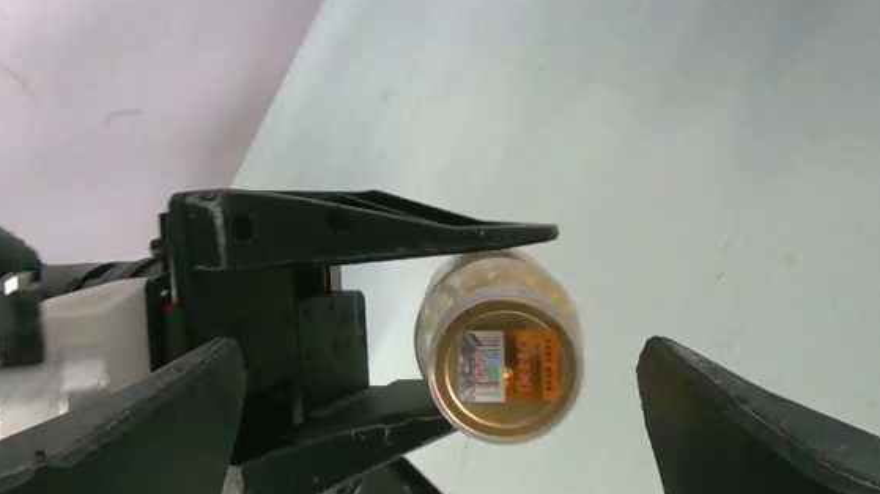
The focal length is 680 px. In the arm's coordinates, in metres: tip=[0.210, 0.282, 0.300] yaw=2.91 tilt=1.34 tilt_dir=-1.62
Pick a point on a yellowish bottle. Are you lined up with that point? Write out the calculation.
Yellowish bottle: pixel (495, 326)
Spot straight below the gripper: (504, 375)
Error right in the image ≈ 0.001 m
Error up in the image ≈ 0.012 m
Image right, in the arm's axes = (cos(yaw), sin(yaw)) = (cos(2.91), sin(2.91)) = (-0.973, 0.230)
Image up, in the arm's axes = (-sin(yaw), cos(yaw)) = (-0.230, -0.973)
Move = error right × image right + error up × image up = 0.001 × (-0.973, 0.230) + 0.012 × (-0.230, -0.973) = (-0.004, -0.011) m
New position = tip + move = (0.210, 0.282) + (-0.004, -0.011) = (0.206, 0.271) m
Distance to move = √((-0.004)² + (-0.011)²) = 0.012 m
Lined up (within 0.02 m)? 0.012 < 0.02, so yes
